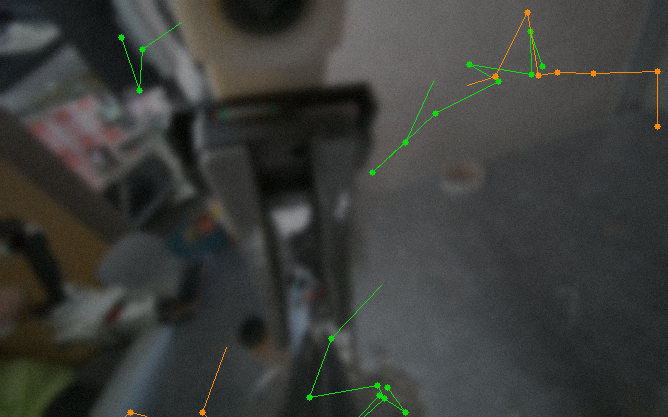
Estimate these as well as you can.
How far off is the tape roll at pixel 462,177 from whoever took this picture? The camera is 57.9 centimetres from the tape roll at pixel 462,177.
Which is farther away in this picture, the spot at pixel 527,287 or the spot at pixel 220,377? That would be the spot at pixel 220,377.
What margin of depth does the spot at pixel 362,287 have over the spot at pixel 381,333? Around 7.8 centimetres deeper.
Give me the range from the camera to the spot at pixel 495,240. Close to 43.4 centimetres.
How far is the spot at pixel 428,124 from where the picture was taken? Around 63.9 centimetres.
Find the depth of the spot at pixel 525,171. The spot at pixel 525,171 sits about 52.1 centimetres away.
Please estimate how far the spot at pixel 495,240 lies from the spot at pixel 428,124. The distance is about 34.3 centimetres.
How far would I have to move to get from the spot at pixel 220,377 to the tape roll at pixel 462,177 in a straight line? Roughly 67.2 centimetres.
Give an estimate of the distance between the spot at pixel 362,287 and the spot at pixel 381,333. That's roughly 9.4 centimetres.
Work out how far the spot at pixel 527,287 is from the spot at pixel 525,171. About 28.5 centimetres.
